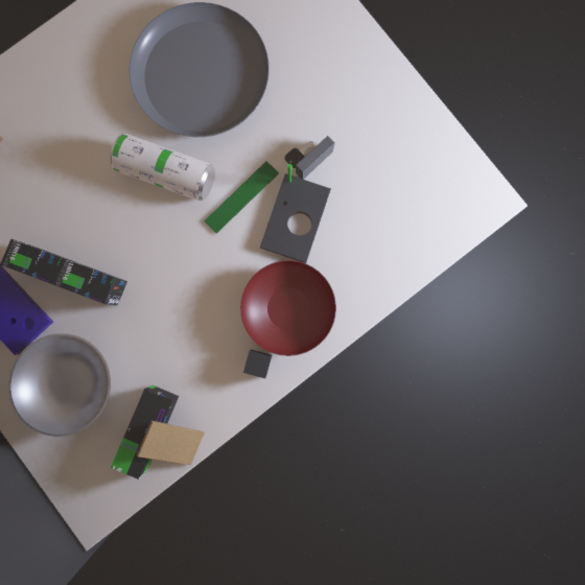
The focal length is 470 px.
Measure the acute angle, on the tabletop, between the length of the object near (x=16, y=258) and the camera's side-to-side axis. 20 degrees
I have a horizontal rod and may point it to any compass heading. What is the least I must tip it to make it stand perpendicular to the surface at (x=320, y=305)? 58 degrees
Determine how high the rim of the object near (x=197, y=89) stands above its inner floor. 1.9 centimetres
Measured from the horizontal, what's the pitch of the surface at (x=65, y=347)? 41 degrees
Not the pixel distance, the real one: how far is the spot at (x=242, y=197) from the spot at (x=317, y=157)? 11.9 centimetres
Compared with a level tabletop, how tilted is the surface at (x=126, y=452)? 0 degrees
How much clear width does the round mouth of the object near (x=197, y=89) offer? 19.6 centimetres
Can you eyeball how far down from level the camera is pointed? 86 degrees
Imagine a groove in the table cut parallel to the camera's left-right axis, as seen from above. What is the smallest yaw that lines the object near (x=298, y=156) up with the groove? 42 degrees
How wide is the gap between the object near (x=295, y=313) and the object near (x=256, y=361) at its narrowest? 0.5 centimetres
